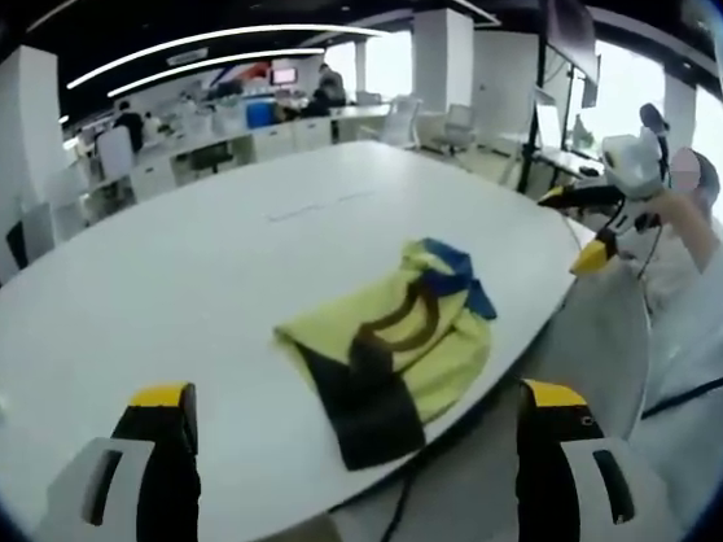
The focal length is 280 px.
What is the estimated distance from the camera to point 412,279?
0.419 meters

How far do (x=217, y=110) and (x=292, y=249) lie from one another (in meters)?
2.219

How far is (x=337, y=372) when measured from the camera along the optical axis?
0.301m

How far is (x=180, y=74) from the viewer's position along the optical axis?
4.394 m

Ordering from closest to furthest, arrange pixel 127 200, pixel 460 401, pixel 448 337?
pixel 460 401
pixel 448 337
pixel 127 200

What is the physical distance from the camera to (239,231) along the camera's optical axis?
0.601m

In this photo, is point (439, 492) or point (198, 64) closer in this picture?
point (439, 492)

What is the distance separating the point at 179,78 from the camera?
14.547 feet

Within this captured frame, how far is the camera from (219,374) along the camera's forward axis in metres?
0.305

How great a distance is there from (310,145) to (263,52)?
5740 millimetres

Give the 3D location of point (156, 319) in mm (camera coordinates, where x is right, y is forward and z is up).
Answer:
(-352, 372, -84)

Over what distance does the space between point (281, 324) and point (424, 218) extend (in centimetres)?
42.8

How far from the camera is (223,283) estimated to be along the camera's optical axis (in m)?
0.450

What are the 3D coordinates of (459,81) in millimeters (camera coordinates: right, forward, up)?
(1583, 3439, 3024)

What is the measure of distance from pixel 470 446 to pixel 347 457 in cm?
13.4

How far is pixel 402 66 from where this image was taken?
189.62 inches

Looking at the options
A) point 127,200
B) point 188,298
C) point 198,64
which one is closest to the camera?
point 188,298

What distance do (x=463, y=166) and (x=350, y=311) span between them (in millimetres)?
3909

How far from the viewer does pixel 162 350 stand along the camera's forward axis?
32.4cm

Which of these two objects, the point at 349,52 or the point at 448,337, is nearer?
the point at 448,337

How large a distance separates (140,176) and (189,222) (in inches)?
70.04

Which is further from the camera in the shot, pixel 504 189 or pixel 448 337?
pixel 504 189

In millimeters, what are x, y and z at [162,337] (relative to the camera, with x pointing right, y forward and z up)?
(-312, 342, -105)
